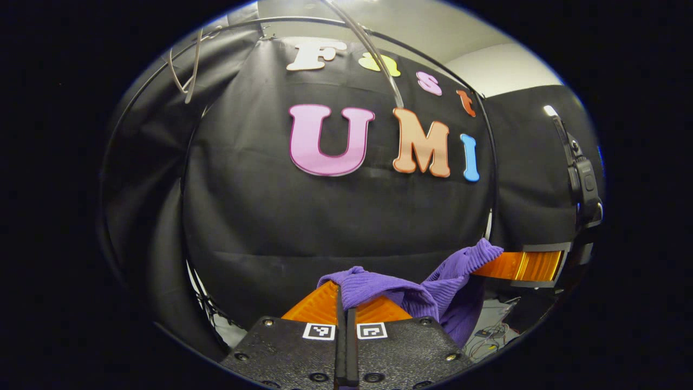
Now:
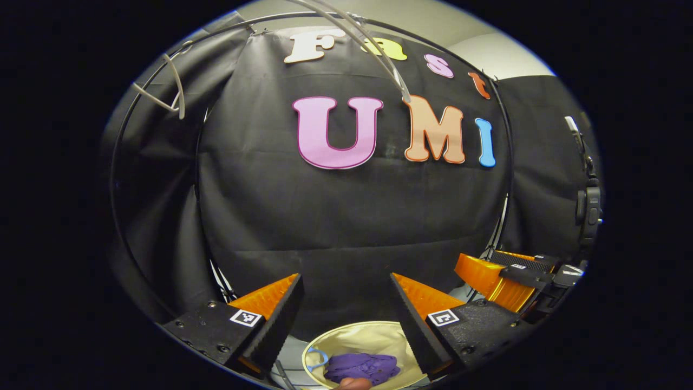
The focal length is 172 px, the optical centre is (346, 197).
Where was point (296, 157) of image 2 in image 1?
[287, 161]
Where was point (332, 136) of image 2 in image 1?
[323, 143]
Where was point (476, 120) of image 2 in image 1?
[461, 136]
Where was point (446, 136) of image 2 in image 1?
[432, 149]
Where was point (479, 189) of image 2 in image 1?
[464, 203]
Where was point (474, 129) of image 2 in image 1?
[459, 144]
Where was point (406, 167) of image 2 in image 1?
[393, 177]
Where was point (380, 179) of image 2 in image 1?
[367, 187]
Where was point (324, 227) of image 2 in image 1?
[309, 233]
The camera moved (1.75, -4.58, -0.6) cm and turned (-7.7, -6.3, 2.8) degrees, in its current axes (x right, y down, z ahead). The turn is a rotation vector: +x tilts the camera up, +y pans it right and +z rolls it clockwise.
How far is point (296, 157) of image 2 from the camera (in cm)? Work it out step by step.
Match in image 1: (287, 161)
Lens distortion: too large to triangulate
Depth ~ 47.4 cm
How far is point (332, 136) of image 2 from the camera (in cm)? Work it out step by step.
Match in image 1: (323, 143)
Lens distortion: too large to triangulate
Depth ~ 48.9 cm
